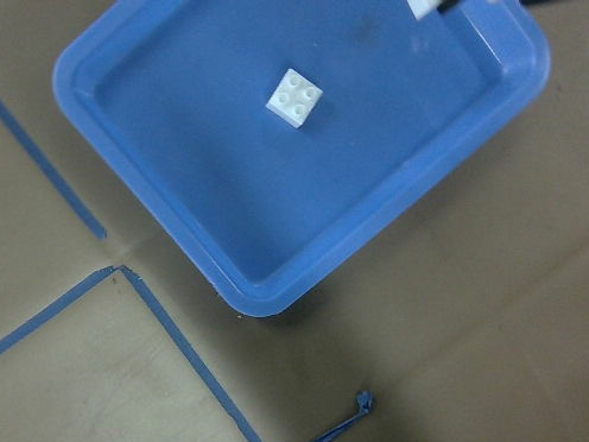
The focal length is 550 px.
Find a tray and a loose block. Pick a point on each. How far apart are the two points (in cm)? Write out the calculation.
Tray: pixel (135, 180), depth ≈ 43.1 cm
Loose block: pixel (293, 95), depth ≈ 45.1 cm
Gap across the image ≈ 14.6 cm
Depth gap = 45.1 - 43.1 = 2.0 cm
Straight-line distance = √(gap across the image² + depth gap²) = √(14.6² + 2.0²) = 14.7 cm
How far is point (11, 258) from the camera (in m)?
0.474
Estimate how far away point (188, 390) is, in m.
0.497
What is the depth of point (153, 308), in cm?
48.6
